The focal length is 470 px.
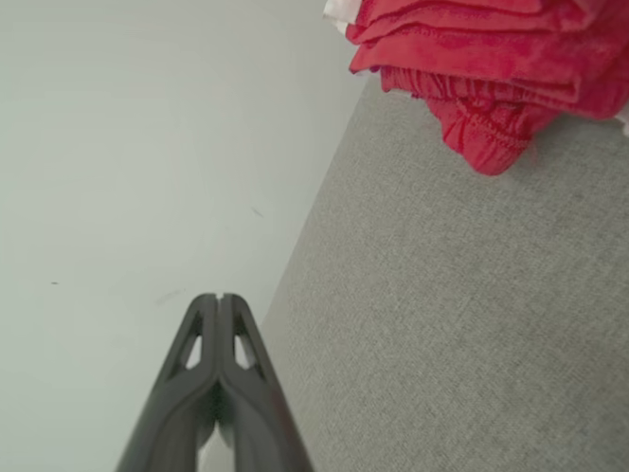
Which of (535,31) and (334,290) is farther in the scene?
(334,290)

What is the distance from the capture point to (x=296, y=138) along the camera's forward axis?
0.562 metres

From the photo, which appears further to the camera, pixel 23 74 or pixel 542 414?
pixel 23 74

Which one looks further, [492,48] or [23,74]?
[23,74]

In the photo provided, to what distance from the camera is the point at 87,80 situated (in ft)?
1.532

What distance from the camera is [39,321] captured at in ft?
1.711

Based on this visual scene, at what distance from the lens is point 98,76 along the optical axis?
1.540 ft

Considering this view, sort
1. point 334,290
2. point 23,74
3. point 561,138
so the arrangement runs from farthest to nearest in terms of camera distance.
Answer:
point 23,74
point 334,290
point 561,138

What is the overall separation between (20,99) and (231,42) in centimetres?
23.5

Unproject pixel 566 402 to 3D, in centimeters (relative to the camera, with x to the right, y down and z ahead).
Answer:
(7.6, 5.1, 15.9)

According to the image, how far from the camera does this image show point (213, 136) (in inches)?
20.87

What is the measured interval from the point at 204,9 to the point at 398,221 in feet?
1.167

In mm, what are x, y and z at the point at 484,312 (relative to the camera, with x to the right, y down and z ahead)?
(65, 30, 197)

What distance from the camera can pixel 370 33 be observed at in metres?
0.205

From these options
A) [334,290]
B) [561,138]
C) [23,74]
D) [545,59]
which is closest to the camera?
[545,59]

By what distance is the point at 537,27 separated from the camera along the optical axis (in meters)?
0.136

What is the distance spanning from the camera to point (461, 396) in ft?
0.642

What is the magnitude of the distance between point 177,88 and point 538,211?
0.418 metres

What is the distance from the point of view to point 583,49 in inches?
5.37

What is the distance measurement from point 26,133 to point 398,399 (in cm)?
45.9

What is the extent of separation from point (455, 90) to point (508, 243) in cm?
6.2

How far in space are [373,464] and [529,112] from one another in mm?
167

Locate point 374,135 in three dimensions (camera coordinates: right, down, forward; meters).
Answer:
(0.039, -0.068, 0.334)
